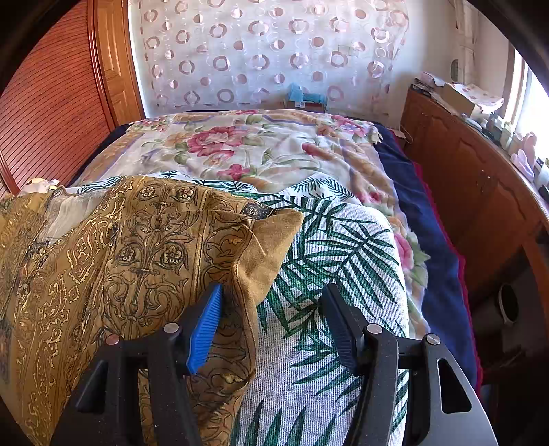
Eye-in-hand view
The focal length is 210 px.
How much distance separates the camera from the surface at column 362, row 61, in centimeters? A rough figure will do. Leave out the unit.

111

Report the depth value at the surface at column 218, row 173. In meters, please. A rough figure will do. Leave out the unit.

0.67

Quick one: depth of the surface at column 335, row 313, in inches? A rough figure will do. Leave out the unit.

3

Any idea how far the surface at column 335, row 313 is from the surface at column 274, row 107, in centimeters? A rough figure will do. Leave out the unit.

182

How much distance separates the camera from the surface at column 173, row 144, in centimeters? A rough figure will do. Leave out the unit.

83

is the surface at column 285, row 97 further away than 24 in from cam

Yes.

